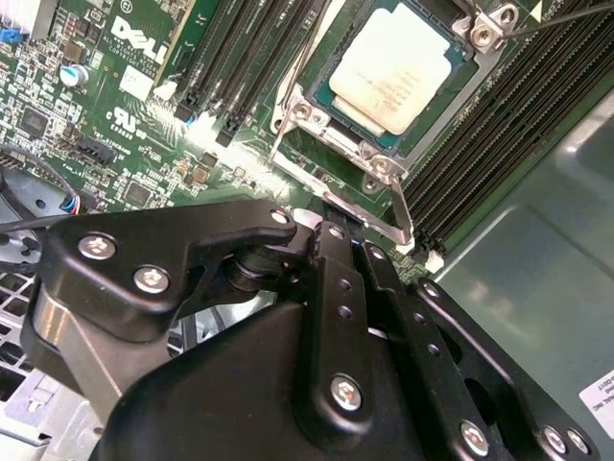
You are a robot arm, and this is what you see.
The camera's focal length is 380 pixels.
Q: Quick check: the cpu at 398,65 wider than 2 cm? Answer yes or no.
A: Yes
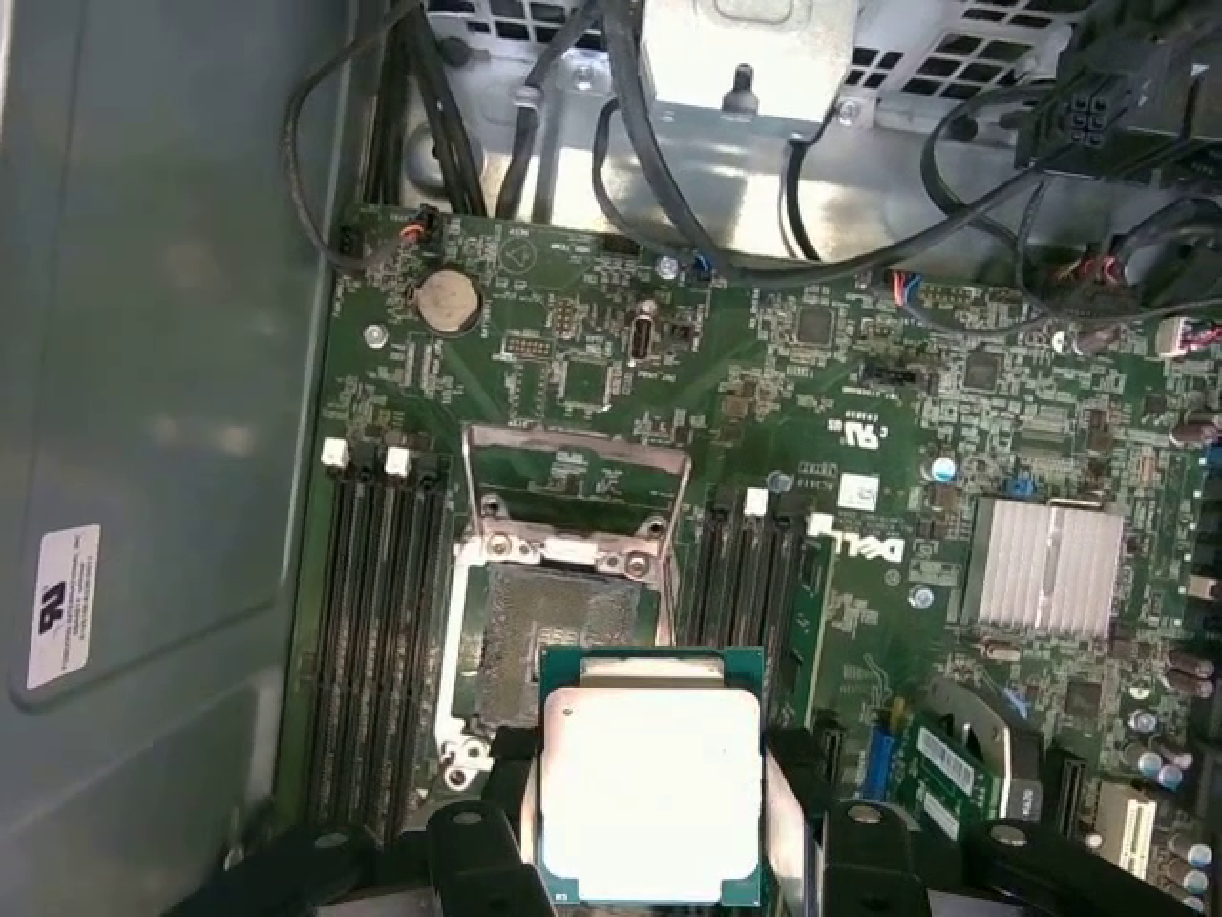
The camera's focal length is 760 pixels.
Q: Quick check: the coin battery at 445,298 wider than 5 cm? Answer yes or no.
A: No
